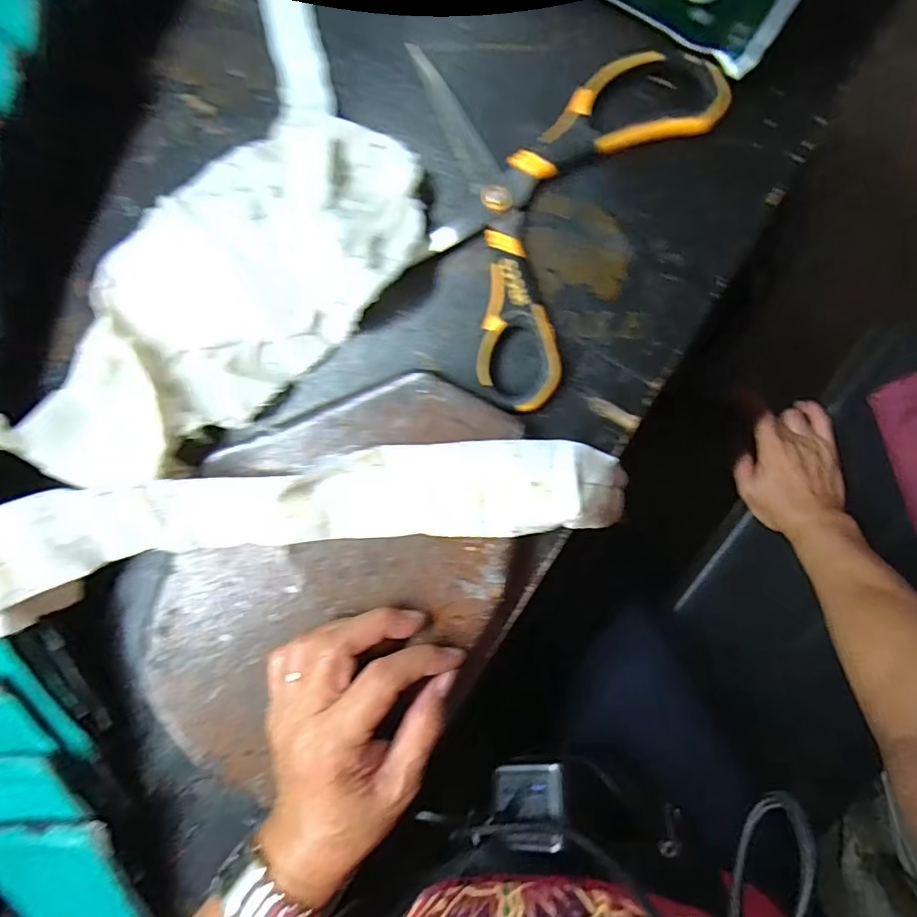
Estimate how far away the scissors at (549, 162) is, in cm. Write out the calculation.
Edge pixels: (715, 65), (503, 406)
Actual span across the view ≈ 20.9 cm
Span in the image = sqrt((715 - 503)^2 + (406 - 65)^2) = 402 px
Focal length ≈ 520 px
Depth = focal length * actual span / span in the image = 520 * 20.9 / 402 = 27.0 cm
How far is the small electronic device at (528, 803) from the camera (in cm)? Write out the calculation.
Edge pixels: (529, 763), (529, 852)
Actual span across the view ≈ 5.6 cm
Span in the image = 852 - 763 = 89 px
Depth = focal length * actual span / span in the image = 520 * 5.6 / 89 = 32.7 cm
